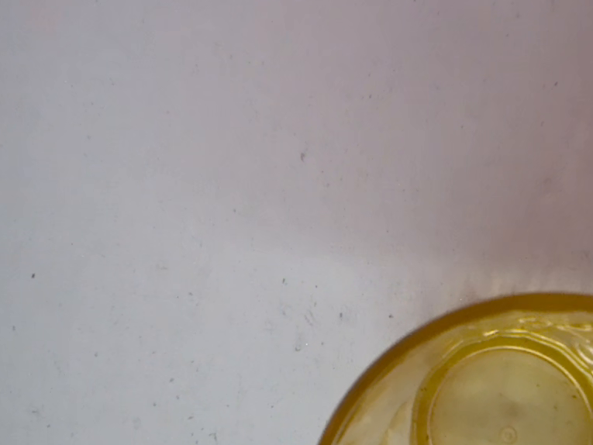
- What's the as-the-crow-flies distance from the surface at <261, 40> to the surface at <63, 397>?
- roughly 15.2 cm
- How far are the surface at <37, 431> and the surface at <15, 307> from each other?
- Roughly 4.9 cm in a straight line.
- Is the surface at <261, 40> in excess of 9 cm from the lens? Write 1 for yes and 0 for no.
- 1
- distance the surface at <223, 188> and the surface at <151, 233>
- Looks like 3.4 cm.
- What's the range from the camera to the surface at <151, 233>?
- Depth: 21.0 cm.
